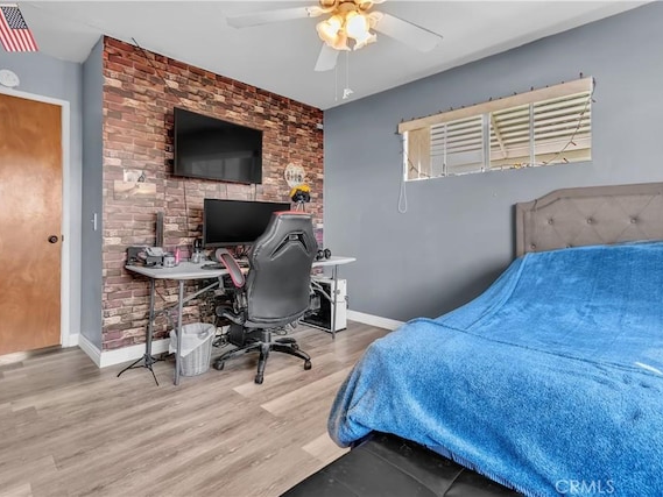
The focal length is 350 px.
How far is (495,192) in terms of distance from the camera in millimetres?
3031

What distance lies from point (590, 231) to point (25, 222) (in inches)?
175

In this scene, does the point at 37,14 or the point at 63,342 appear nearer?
the point at 37,14

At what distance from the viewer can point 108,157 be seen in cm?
268

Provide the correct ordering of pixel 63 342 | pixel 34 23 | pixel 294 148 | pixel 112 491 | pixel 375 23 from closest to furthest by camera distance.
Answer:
pixel 112 491, pixel 375 23, pixel 34 23, pixel 63 342, pixel 294 148

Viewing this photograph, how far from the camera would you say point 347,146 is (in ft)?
13.8

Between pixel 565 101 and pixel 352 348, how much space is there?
8.67 feet

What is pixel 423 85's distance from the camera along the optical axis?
3.48m

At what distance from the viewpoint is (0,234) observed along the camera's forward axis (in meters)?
2.83

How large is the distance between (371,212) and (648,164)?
2.30 metres

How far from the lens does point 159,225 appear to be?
115 inches

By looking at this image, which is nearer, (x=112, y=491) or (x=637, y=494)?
(x=637, y=494)

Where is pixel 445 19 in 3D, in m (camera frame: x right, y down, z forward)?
(0.80, -1.61, 2.49)

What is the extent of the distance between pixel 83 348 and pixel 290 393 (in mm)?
2043

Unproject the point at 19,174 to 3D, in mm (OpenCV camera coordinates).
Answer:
(-2631, -628, 2894)

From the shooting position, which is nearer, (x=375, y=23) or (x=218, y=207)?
(x=375, y=23)

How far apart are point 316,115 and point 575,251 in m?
3.22

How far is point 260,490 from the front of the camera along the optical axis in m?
1.47

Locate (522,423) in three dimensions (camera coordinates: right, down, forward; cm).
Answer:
(50, 46, 94)

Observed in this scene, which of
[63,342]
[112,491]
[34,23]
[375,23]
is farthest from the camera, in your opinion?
[63,342]

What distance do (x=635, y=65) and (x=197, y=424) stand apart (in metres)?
3.57

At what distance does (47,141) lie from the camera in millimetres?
3009

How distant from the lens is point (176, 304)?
3.09 m
